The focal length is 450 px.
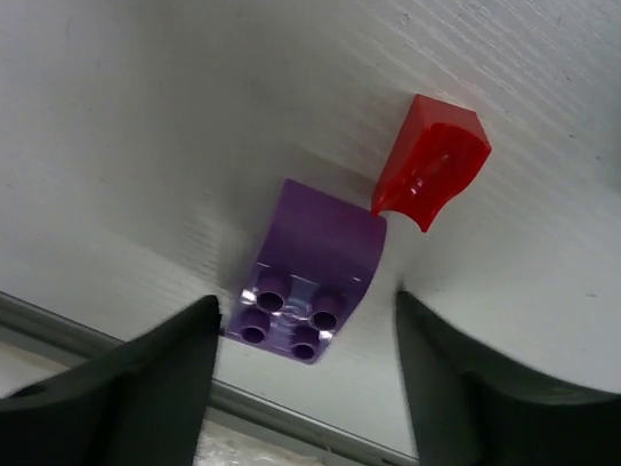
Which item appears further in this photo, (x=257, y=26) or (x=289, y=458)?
(x=289, y=458)

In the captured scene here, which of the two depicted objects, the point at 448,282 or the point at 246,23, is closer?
the point at 246,23

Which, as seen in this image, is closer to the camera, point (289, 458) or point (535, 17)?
point (535, 17)

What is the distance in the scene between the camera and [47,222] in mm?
143

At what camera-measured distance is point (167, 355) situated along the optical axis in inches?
3.94

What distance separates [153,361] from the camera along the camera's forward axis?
0.302 ft

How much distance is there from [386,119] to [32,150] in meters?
0.10

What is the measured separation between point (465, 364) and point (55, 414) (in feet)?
0.22

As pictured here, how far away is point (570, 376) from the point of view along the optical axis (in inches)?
6.58

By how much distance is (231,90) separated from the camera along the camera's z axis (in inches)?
4.35

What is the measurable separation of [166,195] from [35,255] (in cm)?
5.8

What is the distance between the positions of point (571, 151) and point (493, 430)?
78 mm

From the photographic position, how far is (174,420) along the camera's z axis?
104 millimetres

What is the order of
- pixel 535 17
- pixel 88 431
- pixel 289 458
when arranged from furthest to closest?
pixel 289 458
pixel 535 17
pixel 88 431

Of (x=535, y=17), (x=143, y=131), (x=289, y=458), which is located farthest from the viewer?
(x=289, y=458)

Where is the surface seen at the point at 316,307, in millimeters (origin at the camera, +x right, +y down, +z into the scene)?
(2, 21, 126)

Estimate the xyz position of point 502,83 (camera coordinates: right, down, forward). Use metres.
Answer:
(0.044, -0.034, 0.103)

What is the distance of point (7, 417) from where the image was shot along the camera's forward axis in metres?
0.05

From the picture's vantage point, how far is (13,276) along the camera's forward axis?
0.16 m

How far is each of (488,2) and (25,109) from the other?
115 millimetres

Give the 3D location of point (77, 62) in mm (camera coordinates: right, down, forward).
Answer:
(-56, -41, 110)

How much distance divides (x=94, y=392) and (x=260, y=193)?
0.231 feet

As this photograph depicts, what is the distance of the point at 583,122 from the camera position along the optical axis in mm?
106
